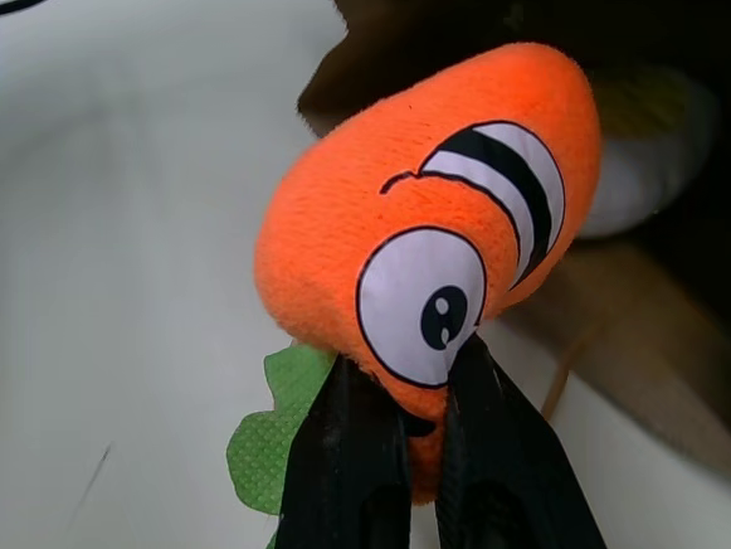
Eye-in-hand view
**Question:** At what distance from the camera does the spot at x=677, y=433 appear?
**Answer:** About 15.6 centimeters.

**Question:** Camera-to-carrot toy @ x=425, y=229 range?
**Answer:** About 7.0 centimeters.

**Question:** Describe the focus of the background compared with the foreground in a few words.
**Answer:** Blurry background, sharper foreground

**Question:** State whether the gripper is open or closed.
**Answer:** The gripper is closed around a soft orange toy.

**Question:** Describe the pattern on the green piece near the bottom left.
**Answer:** The green piece is covered in small dots.

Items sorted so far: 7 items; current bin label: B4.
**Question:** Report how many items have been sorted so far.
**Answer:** So far, 7 items have been sorted.

